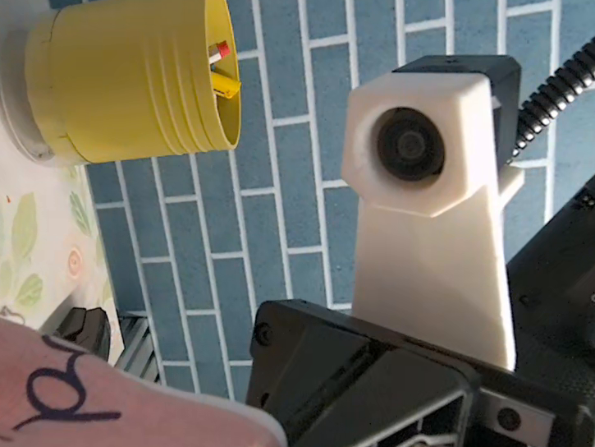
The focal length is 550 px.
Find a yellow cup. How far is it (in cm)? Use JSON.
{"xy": [121, 94], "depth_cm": 36.8}
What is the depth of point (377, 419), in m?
0.130
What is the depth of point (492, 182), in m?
0.142
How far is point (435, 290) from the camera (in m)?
0.158
